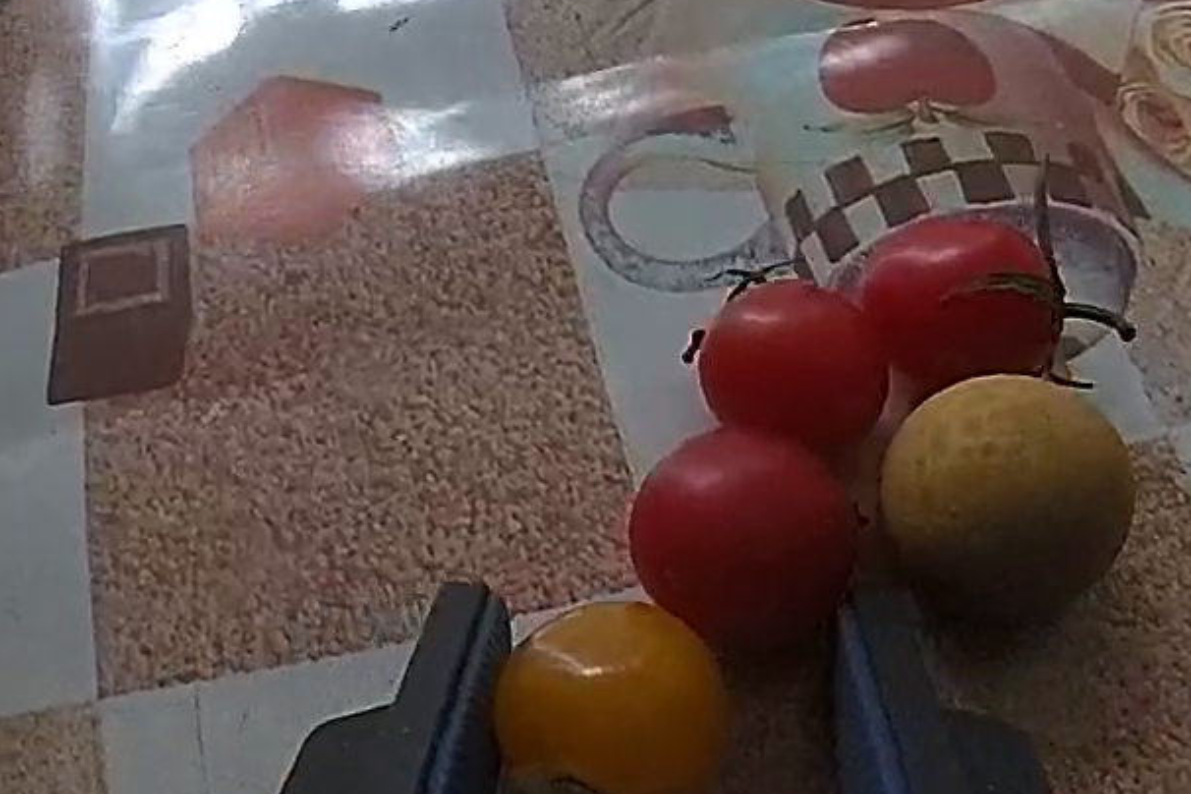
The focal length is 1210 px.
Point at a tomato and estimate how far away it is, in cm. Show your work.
Location: (793, 362)
Opposite edges: (702, 332), (886, 388)
Size in the image = √((886 - 702)² + (388 - 332)²) = 192 px
Physical size ≈ 2.1 cm
Distance = focal length × physical size / size in the image = 1210 × 2.1 / 192 = 13.2 cm
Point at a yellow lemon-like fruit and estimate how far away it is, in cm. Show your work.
Location: (1011, 488)
Opposite edges: (1007, 376), (1007, 620)
Size in the image = 620 - 376 = 244 px
Physical size ≈ 2.5 cm
Distance = focal length × physical size / size in the image = 1210 × 2.5 / 244 = 12.4 cm
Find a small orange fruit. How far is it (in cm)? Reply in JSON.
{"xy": [608, 700], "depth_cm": 10.5}
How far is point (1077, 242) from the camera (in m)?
0.158
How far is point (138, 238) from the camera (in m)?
0.156
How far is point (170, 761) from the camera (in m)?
0.119
